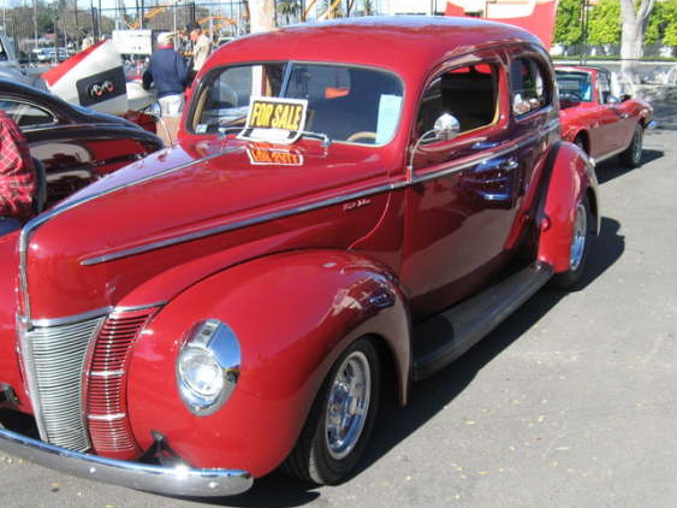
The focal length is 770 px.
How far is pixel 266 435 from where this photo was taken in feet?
9.28

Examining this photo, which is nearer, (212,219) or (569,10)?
(212,219)

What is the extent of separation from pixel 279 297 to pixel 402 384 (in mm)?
867

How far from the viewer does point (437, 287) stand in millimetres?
4438

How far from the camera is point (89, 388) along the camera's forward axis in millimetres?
2962

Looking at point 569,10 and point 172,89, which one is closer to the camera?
point 172,89

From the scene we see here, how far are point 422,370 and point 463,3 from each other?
39.3 meters

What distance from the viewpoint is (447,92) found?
4.86 m

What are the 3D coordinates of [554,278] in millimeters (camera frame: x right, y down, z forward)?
(1599, 183, 5767)

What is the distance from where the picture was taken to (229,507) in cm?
324

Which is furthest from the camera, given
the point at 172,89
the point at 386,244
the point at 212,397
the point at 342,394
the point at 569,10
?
the point at 569,10

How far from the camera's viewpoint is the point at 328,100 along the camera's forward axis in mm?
4268

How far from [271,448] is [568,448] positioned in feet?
5.36

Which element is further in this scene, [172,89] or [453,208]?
[172,89]

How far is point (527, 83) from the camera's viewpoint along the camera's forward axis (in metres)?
5.53

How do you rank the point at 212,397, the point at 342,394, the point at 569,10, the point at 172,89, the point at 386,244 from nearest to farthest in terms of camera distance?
the point at 212,397, the point at 342,394, the point at 386,244, the point at 172,89, the point at 569,10

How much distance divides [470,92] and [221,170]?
205 centimetres

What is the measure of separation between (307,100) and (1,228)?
179 cm

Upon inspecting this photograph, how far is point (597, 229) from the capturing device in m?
6.33

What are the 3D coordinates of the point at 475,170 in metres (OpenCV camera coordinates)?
(0.80, -0.49, 4.58)

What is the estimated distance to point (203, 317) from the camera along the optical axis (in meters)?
2.88

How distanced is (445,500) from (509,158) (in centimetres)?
242

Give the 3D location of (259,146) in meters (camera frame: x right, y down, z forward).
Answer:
(-0.43, -0.58, 4.20)
